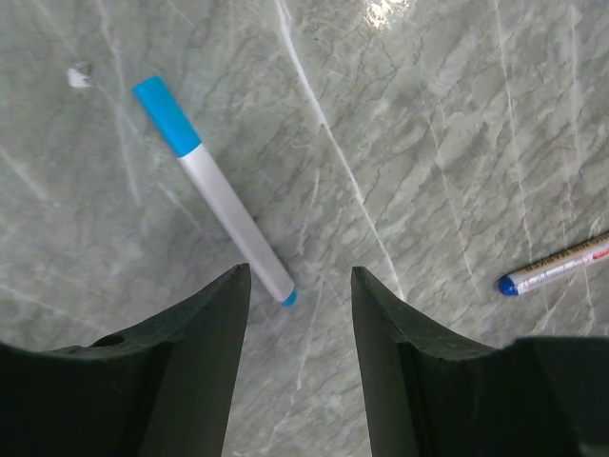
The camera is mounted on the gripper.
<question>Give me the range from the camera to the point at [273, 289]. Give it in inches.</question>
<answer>approx. 7.4 inches</answer>
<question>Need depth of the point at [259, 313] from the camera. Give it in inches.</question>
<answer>approx. 8.2 inches</answer>
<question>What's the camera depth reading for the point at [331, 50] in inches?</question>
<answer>approx. 5.8 inches</answer>
